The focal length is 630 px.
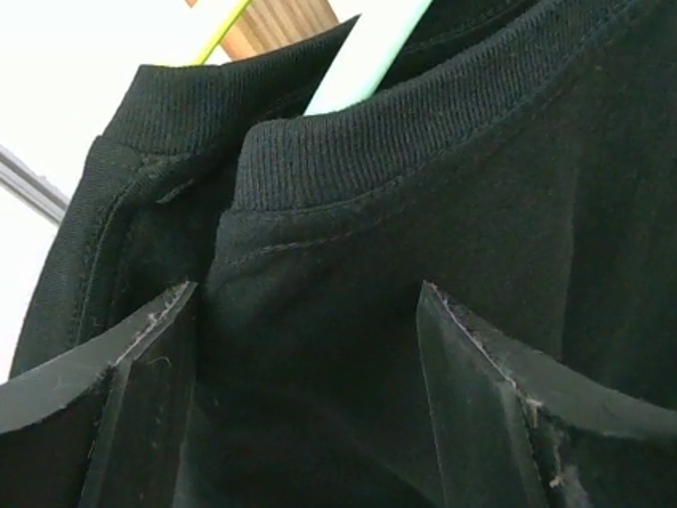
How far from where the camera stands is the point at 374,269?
13.1 centimetres

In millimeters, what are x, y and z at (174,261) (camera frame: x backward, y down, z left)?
(-140, 2, 37)

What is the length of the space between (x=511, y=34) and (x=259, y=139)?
0.052 m

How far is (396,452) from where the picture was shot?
16.6cm

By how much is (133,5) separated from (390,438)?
1.405 ft

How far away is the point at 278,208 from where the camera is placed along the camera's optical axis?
11.6cm

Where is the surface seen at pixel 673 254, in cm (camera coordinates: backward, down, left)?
(-21.2, 0.0, -11.1)

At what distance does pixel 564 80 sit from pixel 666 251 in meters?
0.108

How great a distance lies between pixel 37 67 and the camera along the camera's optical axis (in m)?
0.562

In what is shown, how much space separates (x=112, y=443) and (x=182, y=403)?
4.3 cm

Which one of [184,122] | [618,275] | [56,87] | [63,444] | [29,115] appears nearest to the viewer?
[63,444]

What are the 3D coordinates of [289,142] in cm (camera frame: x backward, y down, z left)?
(-11.4, -2.0, 0.9)

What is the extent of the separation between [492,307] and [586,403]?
7.3 centimetres

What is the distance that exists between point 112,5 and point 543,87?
447 mm

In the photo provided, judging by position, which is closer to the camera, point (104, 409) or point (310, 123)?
point (104, 409)

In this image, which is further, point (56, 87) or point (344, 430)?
point (56, 87)

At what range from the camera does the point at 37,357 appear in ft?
0.465

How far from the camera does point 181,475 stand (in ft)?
0.488

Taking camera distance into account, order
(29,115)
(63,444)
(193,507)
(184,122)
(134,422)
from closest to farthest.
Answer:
(63,444)
(134,422)
(184,122)
(193,507)
(29,115)

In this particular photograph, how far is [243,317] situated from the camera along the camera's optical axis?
0.129 metres

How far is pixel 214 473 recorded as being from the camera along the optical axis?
0.148 meters

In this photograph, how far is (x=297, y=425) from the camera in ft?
0.496

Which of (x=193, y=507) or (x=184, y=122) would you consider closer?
(x=184, y=122)
